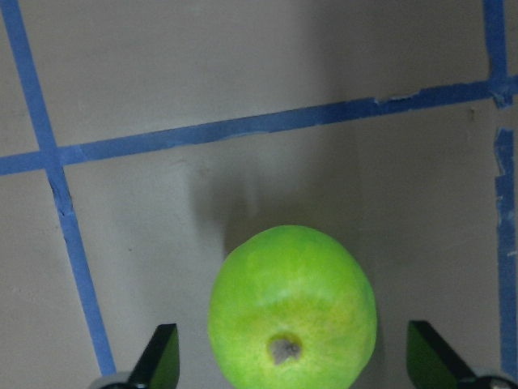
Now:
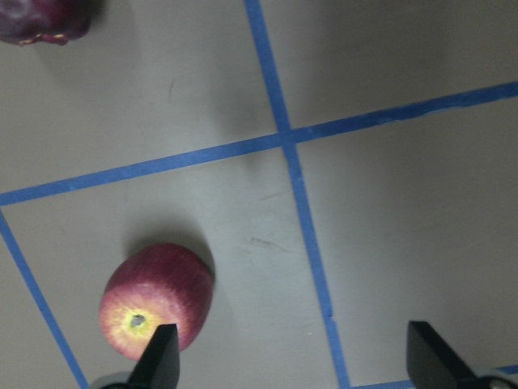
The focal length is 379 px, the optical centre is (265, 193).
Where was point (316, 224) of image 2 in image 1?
[96, 275]
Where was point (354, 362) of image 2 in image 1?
out of view
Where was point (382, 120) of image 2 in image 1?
[169, 142]
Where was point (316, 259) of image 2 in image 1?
[99, 322]
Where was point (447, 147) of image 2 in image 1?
[253, 183]
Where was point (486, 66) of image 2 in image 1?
[290, 83]
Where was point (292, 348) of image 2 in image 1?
out of view
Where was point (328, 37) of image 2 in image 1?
[94, 33]
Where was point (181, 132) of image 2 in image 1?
out of view
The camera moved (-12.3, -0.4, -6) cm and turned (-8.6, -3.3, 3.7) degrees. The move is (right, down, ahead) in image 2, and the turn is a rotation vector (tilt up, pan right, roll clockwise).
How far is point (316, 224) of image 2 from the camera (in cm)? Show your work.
Match in image 1: (96, 275)
Lens distortion: small
Corrected for the turn = (96, 275) rotated by (8.6, 3.3, -3.7) degrees = (129, 225)
Parallax in x = 129 − 316 = -187 px
Pixels from centre = 129 − 265 = -136 px
Depth = (focal length × move right − pixels from centre × move ahead) / parallax = (379 × (-12.3) − (-136) × (-6)) / (-187) = (-4661.7 − 816) / (-187) = -5477.7 / (-187) = 29.3 cm
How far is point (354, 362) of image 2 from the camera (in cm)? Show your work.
Match in image 1: out of view, so can't triangulate
Depth by eye ≈ 34.0 cm
